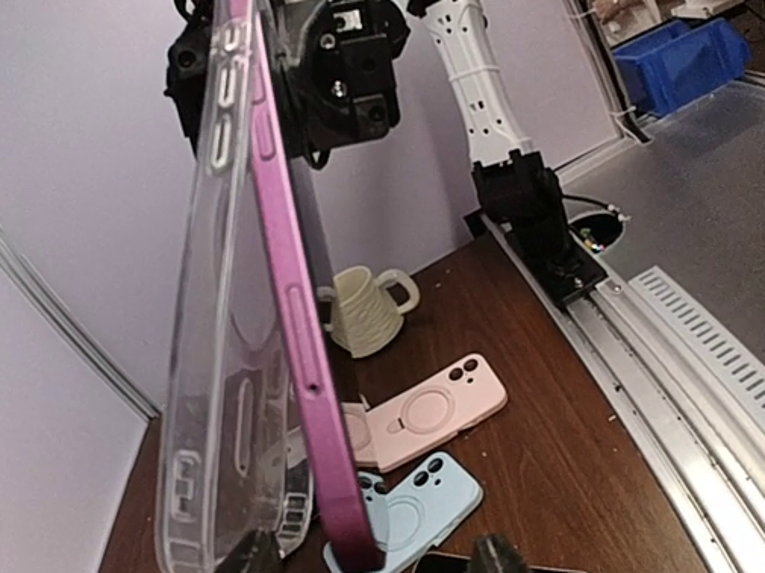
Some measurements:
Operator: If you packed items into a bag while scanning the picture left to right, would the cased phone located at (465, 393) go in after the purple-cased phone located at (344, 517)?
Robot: Yes
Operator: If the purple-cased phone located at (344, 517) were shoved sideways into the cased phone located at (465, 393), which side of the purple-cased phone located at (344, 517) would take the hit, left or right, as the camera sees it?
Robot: Right
